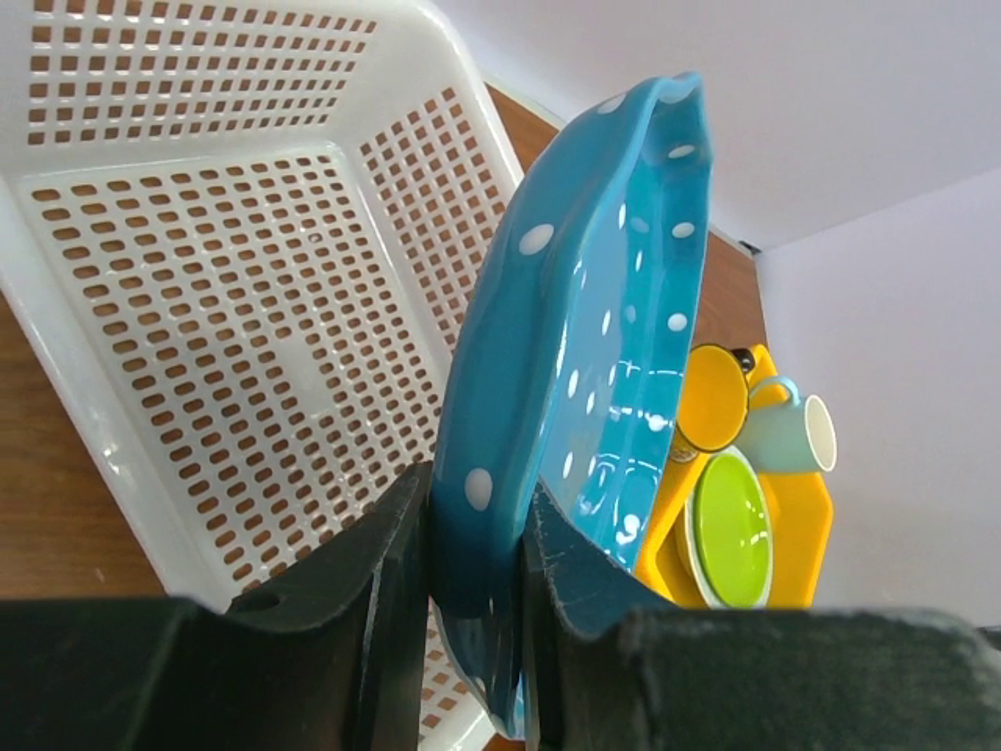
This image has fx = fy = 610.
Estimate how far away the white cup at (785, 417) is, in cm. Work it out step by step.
Real size ≈ 10.5 cm
Edges: (785, 377), (785, 473)
Size in pixels = 473 - 377 = 96 px
Distance from the camera = focal length · real size / size in pixels = 610 · 10.5 / 96 = 66.7 cm
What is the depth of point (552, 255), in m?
0.107
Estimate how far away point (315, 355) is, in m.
0.359
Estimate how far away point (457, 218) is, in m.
0.386
